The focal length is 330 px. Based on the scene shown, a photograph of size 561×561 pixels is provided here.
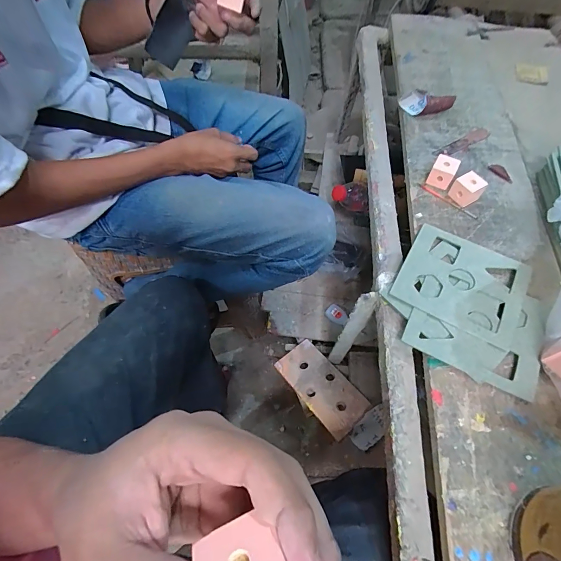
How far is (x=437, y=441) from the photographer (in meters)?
0.33

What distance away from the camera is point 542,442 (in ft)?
1.06

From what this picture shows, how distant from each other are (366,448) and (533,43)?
36.05 inches

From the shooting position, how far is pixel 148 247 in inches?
20.09

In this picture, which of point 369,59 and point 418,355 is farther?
point 369,59

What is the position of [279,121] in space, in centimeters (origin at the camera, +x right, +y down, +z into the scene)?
(-0.3, -33.1, 69.8)

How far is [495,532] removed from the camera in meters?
0.29

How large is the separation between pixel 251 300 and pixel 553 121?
0.68 metres

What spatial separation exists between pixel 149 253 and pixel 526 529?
1.786 feet

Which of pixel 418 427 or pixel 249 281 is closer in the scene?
pixel 418 427

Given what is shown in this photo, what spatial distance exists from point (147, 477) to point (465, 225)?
0.47 metres

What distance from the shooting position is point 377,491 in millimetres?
394

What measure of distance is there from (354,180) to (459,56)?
0.30m

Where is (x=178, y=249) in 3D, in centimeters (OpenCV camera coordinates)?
(-15.1, -4.6, 49.3)

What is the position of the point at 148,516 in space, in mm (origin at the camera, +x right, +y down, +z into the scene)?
(-53, 94, 134)

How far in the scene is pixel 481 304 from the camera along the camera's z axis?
15.21 inches

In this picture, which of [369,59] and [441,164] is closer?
[441,164]

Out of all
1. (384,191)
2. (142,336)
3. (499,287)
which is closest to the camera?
(499,287)

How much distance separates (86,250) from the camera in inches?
23.32

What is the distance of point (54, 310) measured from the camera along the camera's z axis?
112.1cm

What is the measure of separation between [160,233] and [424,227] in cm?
36.3

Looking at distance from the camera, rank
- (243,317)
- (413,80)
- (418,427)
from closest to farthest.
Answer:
(418,427), (413,80), (243,317)

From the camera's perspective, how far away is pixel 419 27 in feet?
2.36
